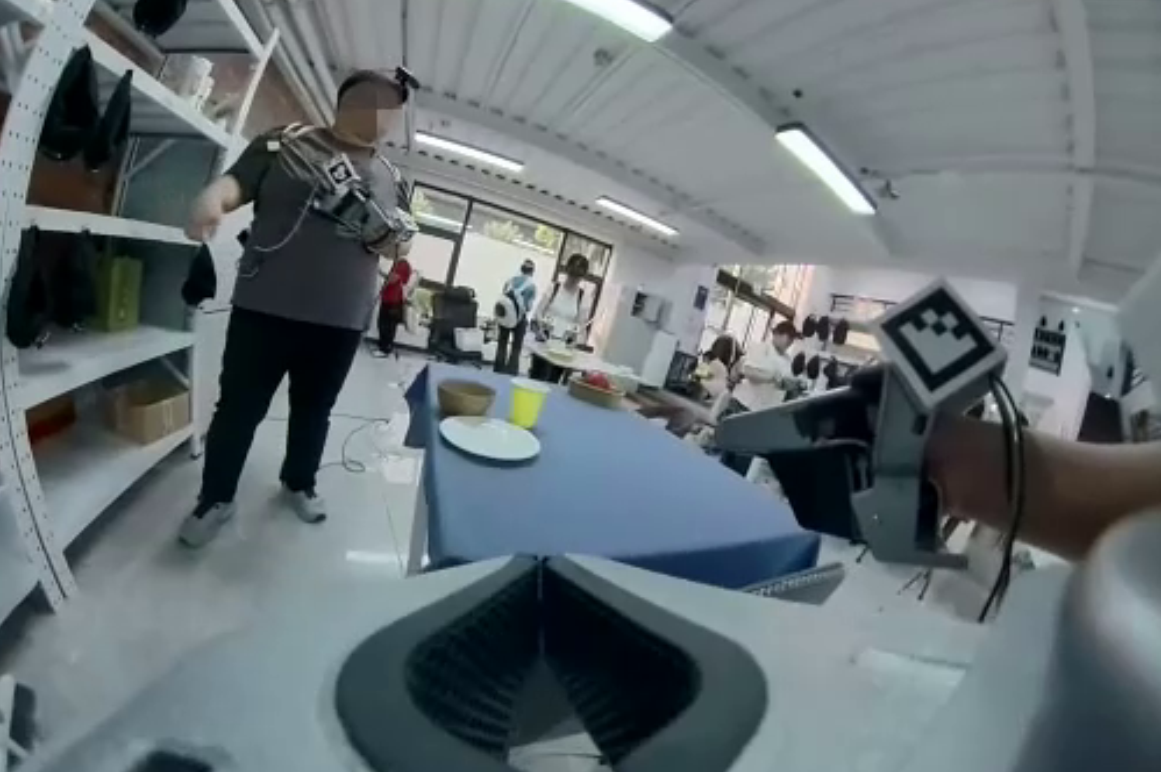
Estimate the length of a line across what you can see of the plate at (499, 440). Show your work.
Physical size ≈ 15.0 cm
Edges: (440, 425), (537, 449)
Apparent size = √((537 - 440)² + (449 - 425)²) = 100 px
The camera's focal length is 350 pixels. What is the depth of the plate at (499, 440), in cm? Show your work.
Depth = focal length · physical size / apparent size = 350 · 15.0 / 100 = 52.5 cm
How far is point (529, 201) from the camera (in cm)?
488.0
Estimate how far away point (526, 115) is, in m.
2.859
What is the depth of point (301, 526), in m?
1.176
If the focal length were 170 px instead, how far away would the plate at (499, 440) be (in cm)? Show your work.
Depth = focal length · physical size / apparent size = 170 · 15.0 / 100 = 25.5 cm
